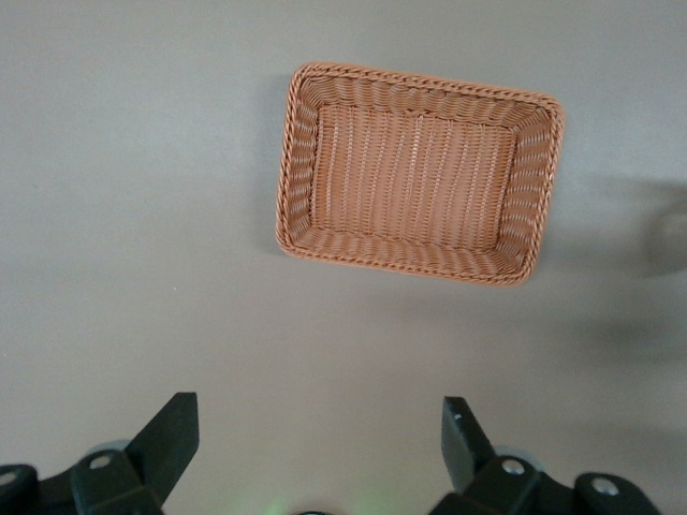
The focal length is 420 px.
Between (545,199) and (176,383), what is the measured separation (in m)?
0.599

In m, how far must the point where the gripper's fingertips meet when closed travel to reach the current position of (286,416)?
0.533

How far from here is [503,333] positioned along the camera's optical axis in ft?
2.049

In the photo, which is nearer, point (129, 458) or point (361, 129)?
point (129, 458)

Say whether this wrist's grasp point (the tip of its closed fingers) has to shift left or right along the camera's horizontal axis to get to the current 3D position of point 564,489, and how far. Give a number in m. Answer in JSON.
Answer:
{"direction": "right", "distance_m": 0.065}

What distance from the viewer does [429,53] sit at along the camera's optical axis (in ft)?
1.809

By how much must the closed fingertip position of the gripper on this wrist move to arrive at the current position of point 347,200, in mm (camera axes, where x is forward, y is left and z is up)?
(425, -11, 150)

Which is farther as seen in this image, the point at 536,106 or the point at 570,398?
the point at 570,398

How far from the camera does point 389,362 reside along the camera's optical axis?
63.7cm

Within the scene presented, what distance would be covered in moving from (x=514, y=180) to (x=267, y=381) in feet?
1.539

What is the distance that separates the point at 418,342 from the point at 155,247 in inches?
16.38

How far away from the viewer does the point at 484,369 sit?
2.086 feet

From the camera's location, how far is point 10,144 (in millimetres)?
584

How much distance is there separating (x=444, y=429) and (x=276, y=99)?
523mm

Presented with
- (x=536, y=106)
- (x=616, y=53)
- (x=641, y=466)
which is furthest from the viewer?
(x=641, y=466)

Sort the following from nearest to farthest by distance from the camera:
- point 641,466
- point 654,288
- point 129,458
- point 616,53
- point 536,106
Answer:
1. point 129,458
2. point 536,106
3. point 616,53
4. point 654,288
5. point 641,466

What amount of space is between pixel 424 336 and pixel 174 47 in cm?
53.7

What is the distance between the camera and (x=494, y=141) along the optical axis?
0.569m

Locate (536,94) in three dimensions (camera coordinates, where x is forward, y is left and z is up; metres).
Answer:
(0.502, -0.230, 0.203)

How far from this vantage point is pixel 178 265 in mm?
614

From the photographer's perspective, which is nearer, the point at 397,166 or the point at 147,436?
the point at 147,436

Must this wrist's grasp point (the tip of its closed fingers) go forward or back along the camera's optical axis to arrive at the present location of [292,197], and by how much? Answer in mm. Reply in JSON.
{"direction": "forward", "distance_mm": 383}

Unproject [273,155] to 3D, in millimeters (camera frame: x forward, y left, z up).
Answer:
(581, 103, 150)

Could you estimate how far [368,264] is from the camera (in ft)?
1.822

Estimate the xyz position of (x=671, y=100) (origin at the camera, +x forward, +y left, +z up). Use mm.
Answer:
(557, -438, 219)

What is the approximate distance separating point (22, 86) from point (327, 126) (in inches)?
16.75

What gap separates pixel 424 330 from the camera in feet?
2.054
